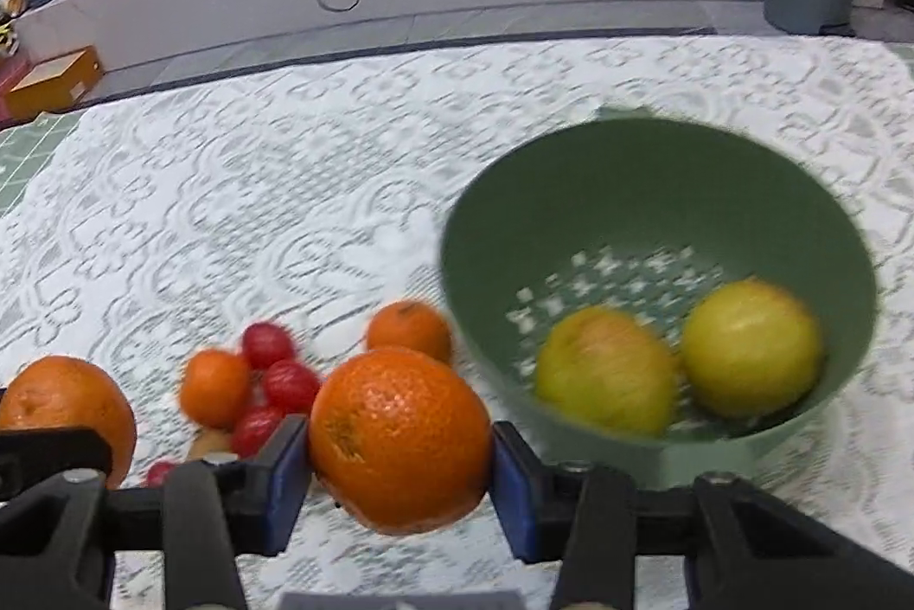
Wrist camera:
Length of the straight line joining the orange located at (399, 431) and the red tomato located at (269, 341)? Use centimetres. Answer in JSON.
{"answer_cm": 22.7}
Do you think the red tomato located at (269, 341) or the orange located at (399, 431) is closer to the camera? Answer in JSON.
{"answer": "orange"}
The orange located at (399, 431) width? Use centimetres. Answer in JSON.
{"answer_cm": 3.9}
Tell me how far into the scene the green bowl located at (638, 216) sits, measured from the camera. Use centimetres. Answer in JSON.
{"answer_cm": 34.9}
